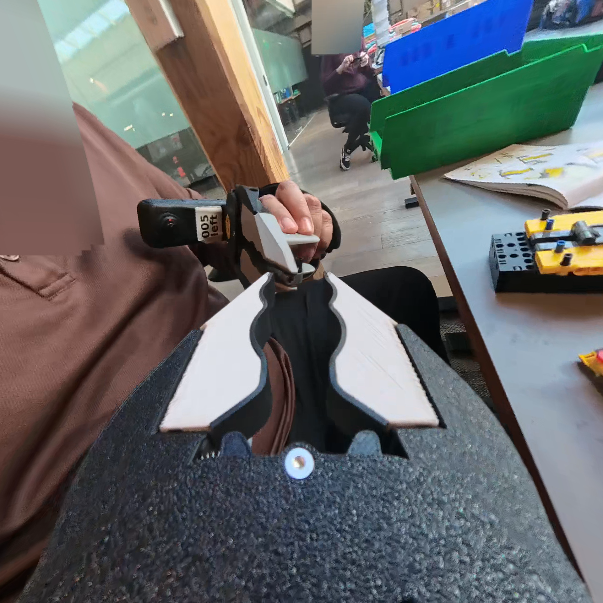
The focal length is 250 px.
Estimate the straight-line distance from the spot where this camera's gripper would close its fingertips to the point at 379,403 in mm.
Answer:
97

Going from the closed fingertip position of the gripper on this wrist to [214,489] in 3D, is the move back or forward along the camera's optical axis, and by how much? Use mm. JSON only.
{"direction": "back", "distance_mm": 105}

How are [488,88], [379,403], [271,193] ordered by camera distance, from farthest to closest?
[488,88]
[271,193]
[379,403]

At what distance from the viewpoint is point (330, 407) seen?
78mm

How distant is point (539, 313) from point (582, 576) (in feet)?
0.51

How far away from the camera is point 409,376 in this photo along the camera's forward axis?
76 mm

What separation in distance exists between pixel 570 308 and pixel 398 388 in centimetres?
21.4

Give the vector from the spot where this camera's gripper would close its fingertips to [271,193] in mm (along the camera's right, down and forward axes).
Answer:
(-34, -108, 134)

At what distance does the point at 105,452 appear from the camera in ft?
0.19

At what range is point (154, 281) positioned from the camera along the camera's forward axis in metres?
0.26

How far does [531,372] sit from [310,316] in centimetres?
29.3

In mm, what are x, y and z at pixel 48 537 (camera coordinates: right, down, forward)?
(-154, 144, 154)

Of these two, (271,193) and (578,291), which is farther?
(271,193)

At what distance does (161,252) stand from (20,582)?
0.844ft

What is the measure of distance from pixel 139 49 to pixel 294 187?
4.36 meters

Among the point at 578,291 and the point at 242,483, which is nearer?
the point at 242,483

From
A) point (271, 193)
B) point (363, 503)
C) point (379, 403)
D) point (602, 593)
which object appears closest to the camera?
point (363, 503)

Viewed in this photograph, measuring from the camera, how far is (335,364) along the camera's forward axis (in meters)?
0.08

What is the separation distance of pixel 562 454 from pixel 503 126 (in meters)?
0.47

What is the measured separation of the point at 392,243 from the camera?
1505 mm

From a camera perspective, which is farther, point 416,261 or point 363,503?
point 416,261

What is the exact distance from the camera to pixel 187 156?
354.0cm

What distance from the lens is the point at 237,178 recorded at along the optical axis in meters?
0.79

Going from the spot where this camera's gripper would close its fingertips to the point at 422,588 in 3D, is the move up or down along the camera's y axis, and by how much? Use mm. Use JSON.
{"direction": "down", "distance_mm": 56}

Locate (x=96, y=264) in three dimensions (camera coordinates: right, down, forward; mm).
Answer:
(-177, -32, 219)

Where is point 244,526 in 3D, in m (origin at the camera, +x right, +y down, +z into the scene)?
(-0.010, 0.038, 0.043)

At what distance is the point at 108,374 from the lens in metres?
0.19
